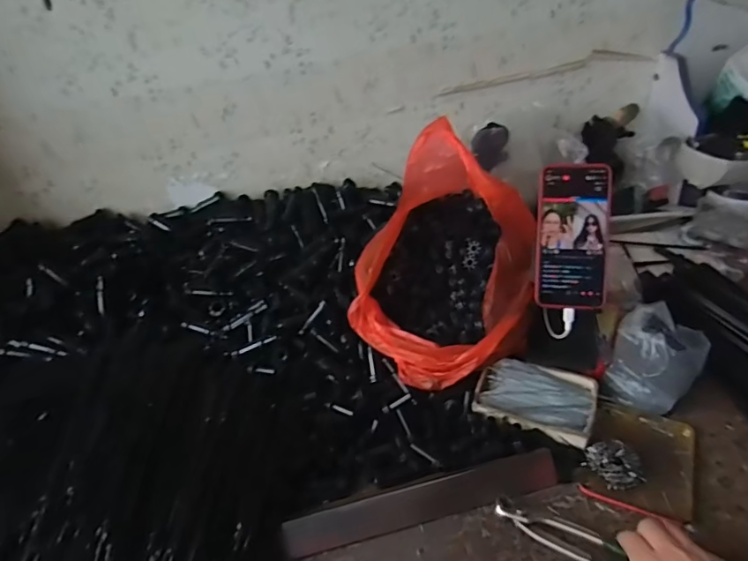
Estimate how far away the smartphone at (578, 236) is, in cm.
56.8
